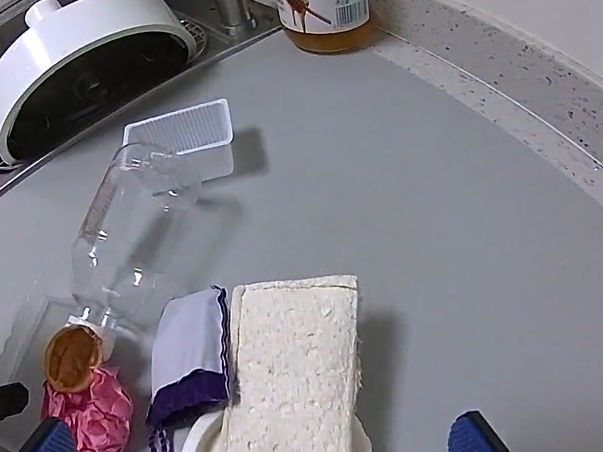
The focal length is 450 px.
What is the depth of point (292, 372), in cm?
19.2
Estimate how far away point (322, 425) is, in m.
0.18
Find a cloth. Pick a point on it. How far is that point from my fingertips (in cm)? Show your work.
Where the fingertips would meet: pixel (261, 419), depth ≈ 12.9 cm
Cloth: pixel (293, 333), depth ≈ 19.9 cm
Forward = object depth - fingertip depth = 19.9 - 12.9 = 7.0 cm
Right of the fingertips ≈ 1.4 cm
Down from the fingertips ≈ -1.9 cm
Straight-line distance = √(forward² + right² + down²) = √(7.0² + 1.4² + (-1.9)²) = 7.4 cm
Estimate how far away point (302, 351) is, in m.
0.20
